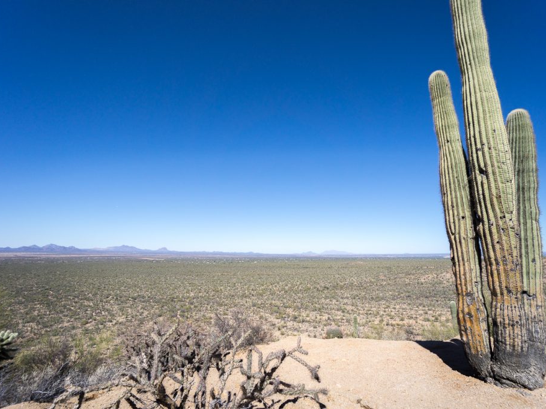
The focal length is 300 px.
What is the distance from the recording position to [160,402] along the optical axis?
2.64 m

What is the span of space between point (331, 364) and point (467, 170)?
4508 mm

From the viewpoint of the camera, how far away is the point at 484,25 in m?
5.23

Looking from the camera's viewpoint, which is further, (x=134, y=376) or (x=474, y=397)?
(x=474, y=397)

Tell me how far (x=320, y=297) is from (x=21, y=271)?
47.6m

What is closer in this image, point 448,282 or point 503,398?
point 503,398

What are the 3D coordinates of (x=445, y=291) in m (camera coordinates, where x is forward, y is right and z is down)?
(24.95, 14.86, 7.48)

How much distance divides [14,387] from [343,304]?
1835 cm

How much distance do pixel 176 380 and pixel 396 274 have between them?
41764 millimetres

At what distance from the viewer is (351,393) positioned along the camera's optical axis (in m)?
4.66

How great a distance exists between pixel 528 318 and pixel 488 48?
4.52 meters

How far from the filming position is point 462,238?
493 cm

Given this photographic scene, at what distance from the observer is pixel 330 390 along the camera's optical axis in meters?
4.76

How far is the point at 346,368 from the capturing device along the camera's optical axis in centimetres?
568

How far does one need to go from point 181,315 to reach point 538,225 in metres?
15.7

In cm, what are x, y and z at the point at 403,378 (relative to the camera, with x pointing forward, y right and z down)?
(500, 224, 299)

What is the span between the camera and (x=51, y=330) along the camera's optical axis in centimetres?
1351

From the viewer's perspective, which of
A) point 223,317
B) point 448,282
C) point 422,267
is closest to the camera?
point 223,317

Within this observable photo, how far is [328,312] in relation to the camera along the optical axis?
17436 mm

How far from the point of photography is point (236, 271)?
48.3m

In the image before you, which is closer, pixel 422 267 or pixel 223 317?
pixel 223 317

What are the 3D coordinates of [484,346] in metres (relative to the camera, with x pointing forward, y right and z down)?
(4.59, 3.36, 2.27)

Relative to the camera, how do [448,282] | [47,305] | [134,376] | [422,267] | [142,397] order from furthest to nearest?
[422,267] → [448,282] → [47,305] → [142,397] → [134,376]
